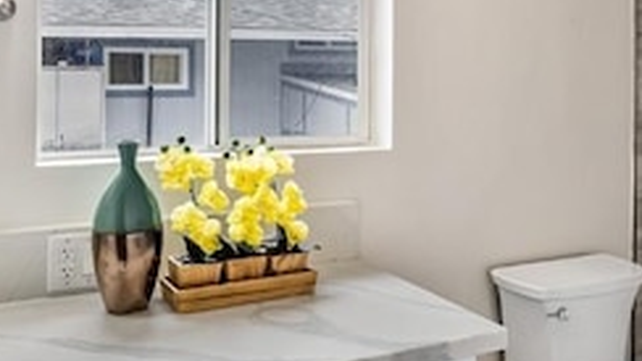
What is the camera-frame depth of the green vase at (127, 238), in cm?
147.4
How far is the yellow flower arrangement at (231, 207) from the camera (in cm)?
162.5
